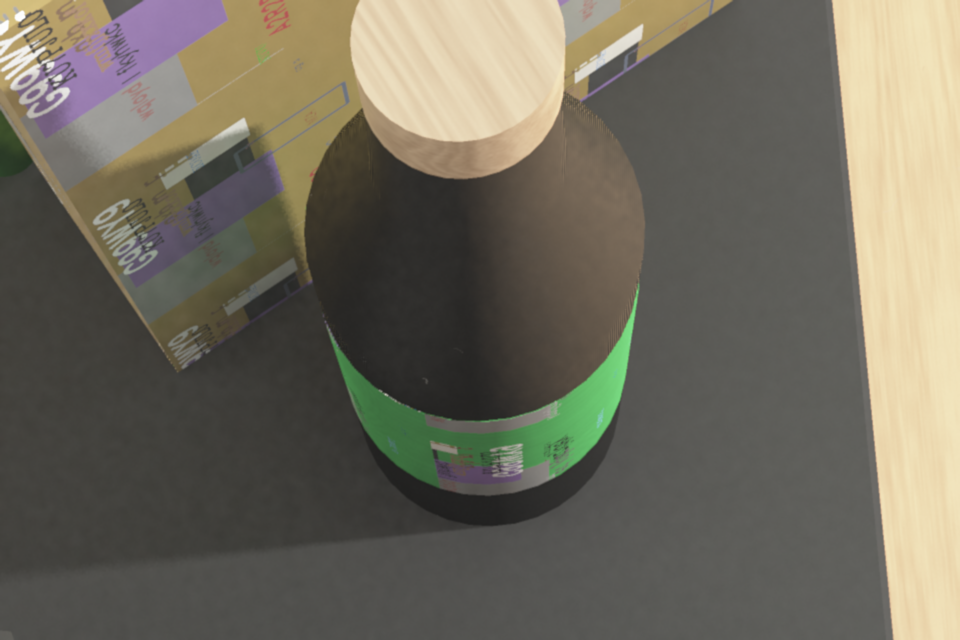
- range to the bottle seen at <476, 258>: 395 millimetres
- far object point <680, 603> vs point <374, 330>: Point <680, 603>
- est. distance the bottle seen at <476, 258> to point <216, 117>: 77 millimetres
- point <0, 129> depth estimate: 558 millimetres
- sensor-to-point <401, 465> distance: 522 millimetres
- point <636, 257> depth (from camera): 432 millimetres
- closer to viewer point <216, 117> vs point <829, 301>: Point <216, 117>
